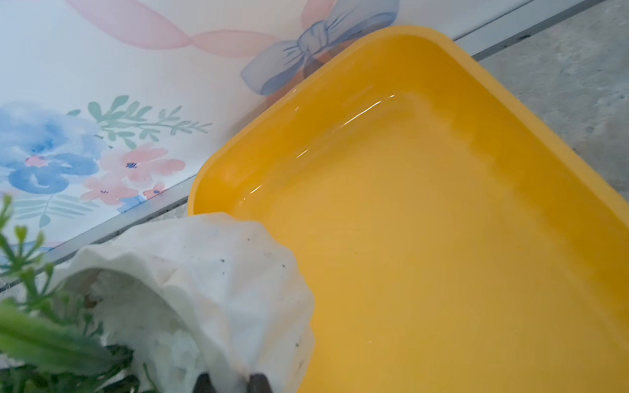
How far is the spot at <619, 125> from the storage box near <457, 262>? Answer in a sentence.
They're about 5.3 in apart.

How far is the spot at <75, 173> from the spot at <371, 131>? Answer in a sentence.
They're about 11.6 in apart.

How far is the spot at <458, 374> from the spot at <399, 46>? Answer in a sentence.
They're about 8.8 in apart.

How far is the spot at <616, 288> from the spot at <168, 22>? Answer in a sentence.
They're about 12.6 in apart.

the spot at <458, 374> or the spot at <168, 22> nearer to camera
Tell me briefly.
Going with the spot at <168, 22>.

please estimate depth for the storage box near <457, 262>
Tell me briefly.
About 11.2 in from the camera.

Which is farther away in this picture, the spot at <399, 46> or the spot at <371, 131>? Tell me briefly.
the spot at <371, 131>

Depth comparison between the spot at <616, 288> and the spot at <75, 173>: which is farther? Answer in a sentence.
The spot at <75, 173> lies farther out.

